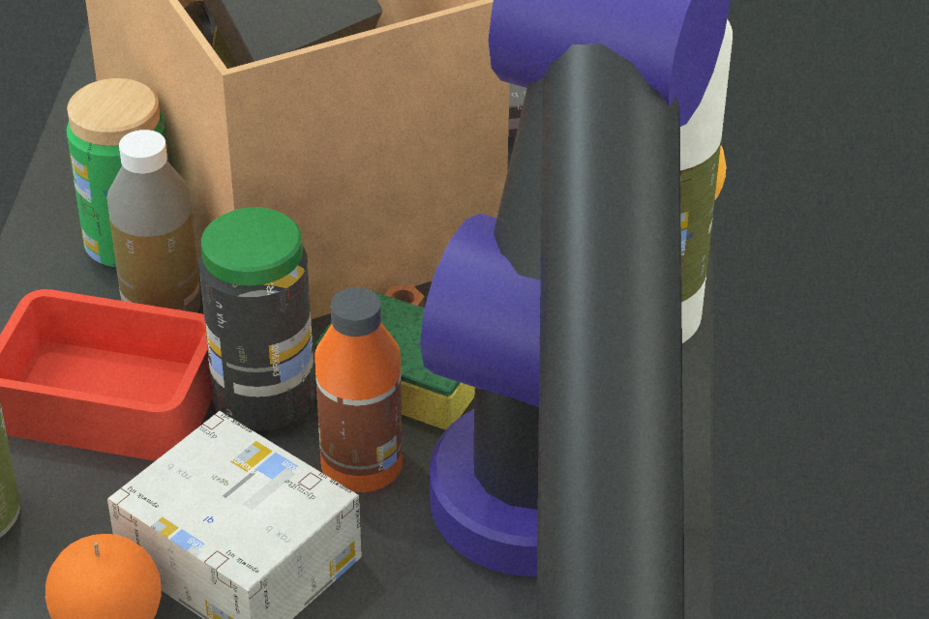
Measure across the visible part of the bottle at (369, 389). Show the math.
True size ≈ 5.1 cm
Edges: (316, 391), (401, 388)
Size in pixels = √((401 − 316)² + (391 − 388)²) = 85 px
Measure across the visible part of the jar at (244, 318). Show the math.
True size ≈ 6.5 cm
Edges: (205, 321), (309, 315)
Size in pixels = √((309 − 205)² + (321 − 315)²) = 104 px
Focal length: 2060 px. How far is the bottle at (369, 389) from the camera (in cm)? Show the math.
Depth = focal length × true size ÷ size in pixels = 2060 × 5.1 ÷ 85 = 123.6 cm
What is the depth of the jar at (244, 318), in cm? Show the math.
Depth = focal length × true size ÷ size in pixels = 2060 × 6.5 ÷ 104 = 128.8 cm
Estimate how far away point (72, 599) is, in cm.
117.0
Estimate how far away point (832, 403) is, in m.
2.435
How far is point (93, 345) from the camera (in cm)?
139.6
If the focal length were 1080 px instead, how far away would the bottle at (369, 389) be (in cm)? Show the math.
Depth = focal length × true size ÷ size in pixels = 1080 × 5.1 ÷ 85 = 64.8 cm
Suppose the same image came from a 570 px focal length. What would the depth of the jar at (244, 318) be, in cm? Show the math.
Depth = focal length × true size ÷ size in pixels = 570 × 6.5 ÷ 104 = 35.6 cm
